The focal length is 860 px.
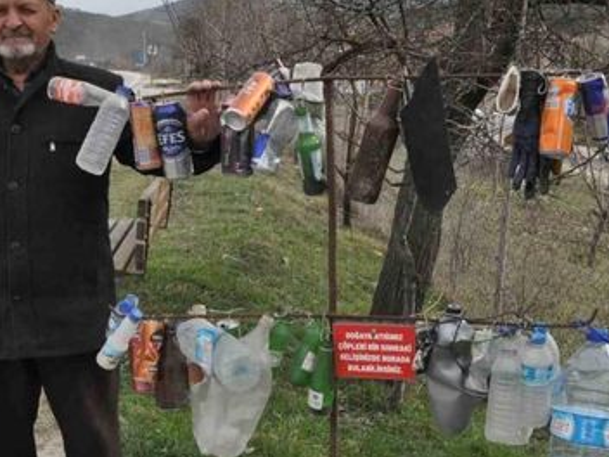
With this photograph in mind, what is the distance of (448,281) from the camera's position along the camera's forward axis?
7.89 metres

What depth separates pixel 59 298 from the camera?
271cm

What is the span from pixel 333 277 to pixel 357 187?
11.5 inches

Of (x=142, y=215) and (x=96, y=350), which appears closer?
(x=96, y=350)

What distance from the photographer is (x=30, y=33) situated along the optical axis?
2.65m

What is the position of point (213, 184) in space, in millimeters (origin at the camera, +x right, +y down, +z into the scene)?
(-1389, -673, 13095)

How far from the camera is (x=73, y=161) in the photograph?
2.66 metres

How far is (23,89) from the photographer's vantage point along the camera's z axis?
8.81 ft

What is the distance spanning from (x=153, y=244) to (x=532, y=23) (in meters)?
4.73

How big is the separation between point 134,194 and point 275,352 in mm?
10054

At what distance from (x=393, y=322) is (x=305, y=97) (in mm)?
711

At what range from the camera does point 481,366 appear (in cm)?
265

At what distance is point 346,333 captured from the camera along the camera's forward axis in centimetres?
256

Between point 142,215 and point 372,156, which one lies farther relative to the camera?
point 142,215

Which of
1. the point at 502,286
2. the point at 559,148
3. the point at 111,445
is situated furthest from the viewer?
the point at 502,286

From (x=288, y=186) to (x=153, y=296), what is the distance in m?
8.04

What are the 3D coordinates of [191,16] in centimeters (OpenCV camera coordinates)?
(-179, -334, 1354)

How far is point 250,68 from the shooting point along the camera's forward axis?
5.57 m

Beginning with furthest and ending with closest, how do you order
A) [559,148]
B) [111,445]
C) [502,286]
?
[502,286]
[111,445]
[559,148]

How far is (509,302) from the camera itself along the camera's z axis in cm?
676

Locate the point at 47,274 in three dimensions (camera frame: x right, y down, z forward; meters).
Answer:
(-0.81, 0.14, 2.69)

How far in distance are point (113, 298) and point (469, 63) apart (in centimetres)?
287
